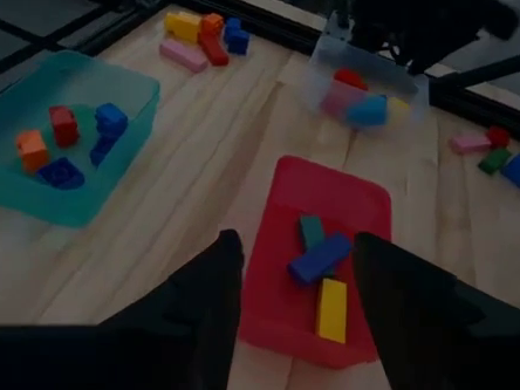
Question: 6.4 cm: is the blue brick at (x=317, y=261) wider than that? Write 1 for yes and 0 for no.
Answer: 0

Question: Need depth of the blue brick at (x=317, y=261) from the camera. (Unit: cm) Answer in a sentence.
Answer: It's roughly 37.3 cm from the lens.

